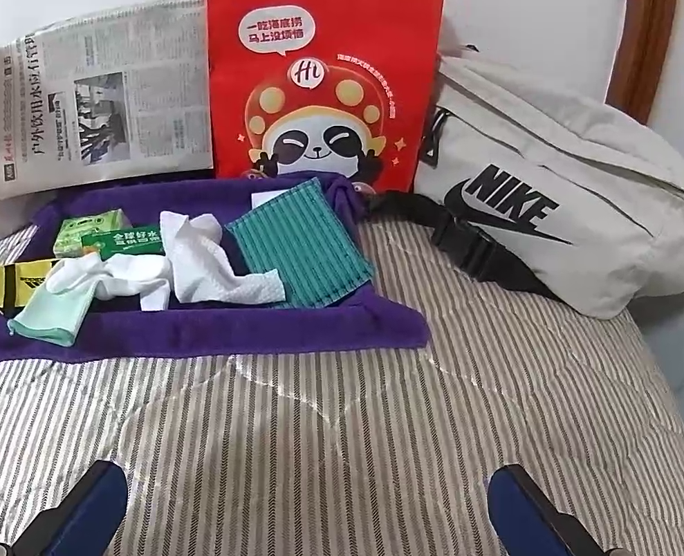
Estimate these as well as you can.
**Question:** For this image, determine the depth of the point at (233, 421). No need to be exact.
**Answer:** 27 centimeters

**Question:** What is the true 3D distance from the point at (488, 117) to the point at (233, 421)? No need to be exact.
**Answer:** 37 centimeters

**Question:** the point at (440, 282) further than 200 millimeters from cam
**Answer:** Yes

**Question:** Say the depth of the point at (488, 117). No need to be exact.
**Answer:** 40 centimeters

